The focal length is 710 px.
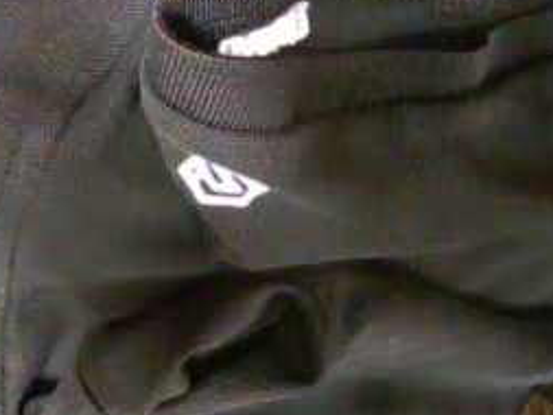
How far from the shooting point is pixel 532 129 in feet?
0.62

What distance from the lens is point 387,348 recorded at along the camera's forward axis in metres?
0.20

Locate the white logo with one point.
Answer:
(224, 184)

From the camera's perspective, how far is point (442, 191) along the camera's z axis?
17.8 centimetres

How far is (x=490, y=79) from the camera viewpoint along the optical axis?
179mm

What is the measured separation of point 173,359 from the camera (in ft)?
0.53

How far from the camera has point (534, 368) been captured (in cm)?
23.2
